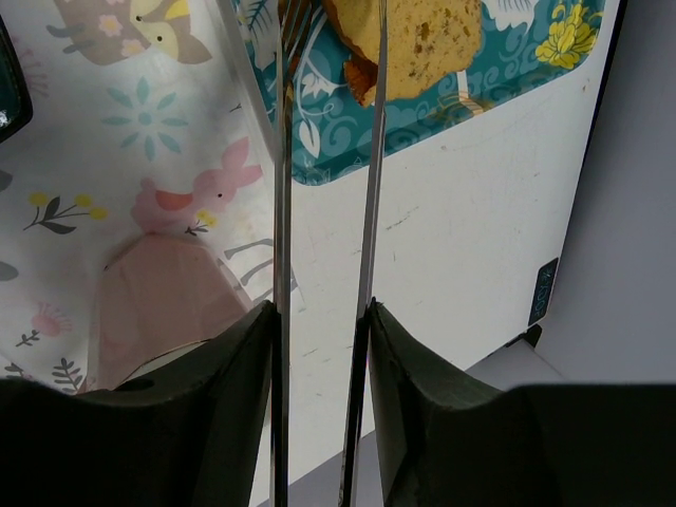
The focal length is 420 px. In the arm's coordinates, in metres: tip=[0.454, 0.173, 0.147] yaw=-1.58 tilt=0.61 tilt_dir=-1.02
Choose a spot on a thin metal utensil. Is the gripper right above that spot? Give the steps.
Thin metal utensil: pixel (360, 351)
Where the gripper would land: (217, 183)
Error right in the picture ~ 0.000 m
Error up in the picture ~ 0.002 m
Picture right, in the arm's axes = (cos(yaw), sin(yaw)) = (cos(-1.58), sin(-1.58)) = (-0.009, -1.000)
Picture up, in the arm's axes = (-sin(yaw), cos(yaw)) = (1.000, -0.009)
Move = error right * picture right + error up * picture up = 0.000 * (-0.009, -1.000) + 0.002 * (1.000, -0.009) = (0.002, 0.000) m
New position = tip + move = (0.454, 0.173) + (0.002, 0.000) = (0.456, 0.173) m
Length of the move = sqrt(0.002**2 + 0.000**2) = 0.002 m
Lined up (within 0.02 m)? 0.002 < 0.02, so yes
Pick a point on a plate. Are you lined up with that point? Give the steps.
Plate: pixel (536, 41)
Where the gripper would land: (217, 183)
Error right in the picture ~ 0.242 m
Error up in the picture ~ 0.066 m
Picture right, in the arm's axes = (cos(yaw), sin(yaw)) = (cos(-1.58), sin(-1.58)) = (-0.009, -1.000)
Picture up, in the arm's axes = (-sin(yaw), cos(yaw)) = (1.000, -0.009)
Move = error right * picture right + error up * picture up = 0.242 * (-0.009, -1.000) + 0.066 * (1.000, -0.009) = (0.064, -0.243) m
New position = tip + move = (0.454, 0.173) + (0.064, -0.243) = (0.518, -0.070) m
Length of the move = sqrt(0.064**2 + (-0.243)**2) = 0.251 m
Lined up (within 0.02 m)? 0.251 >= 0.02, so no
